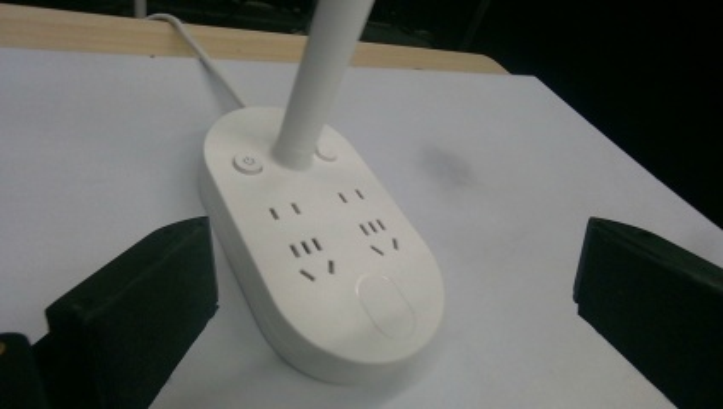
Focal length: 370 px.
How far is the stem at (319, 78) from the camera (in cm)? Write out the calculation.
True span ≈ 2.0 cm
Opposite edges: (298, 71), (338, 86)
Span in pixels = sqrt((338 - 298)^2 + (86 - 71)^2) = 43 px
Distance = focal length * true span / span in pixels = 370 * 2.0 / 43 = 17.2 cm
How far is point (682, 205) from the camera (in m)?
0.500
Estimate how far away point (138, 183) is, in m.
0.209
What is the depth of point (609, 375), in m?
0.249
